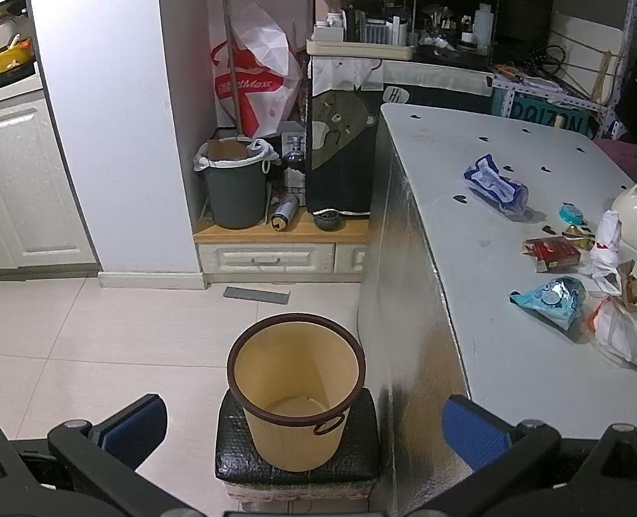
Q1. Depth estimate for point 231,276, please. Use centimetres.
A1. It's about 157.4cm away.

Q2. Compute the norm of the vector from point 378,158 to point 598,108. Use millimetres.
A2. About 823mm apart.

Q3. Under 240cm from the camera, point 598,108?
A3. yes

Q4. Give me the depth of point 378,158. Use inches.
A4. The camera is 43.1in from point 378,158.

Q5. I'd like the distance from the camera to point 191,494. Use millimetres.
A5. That's 952mm.

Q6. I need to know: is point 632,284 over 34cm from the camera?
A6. yes

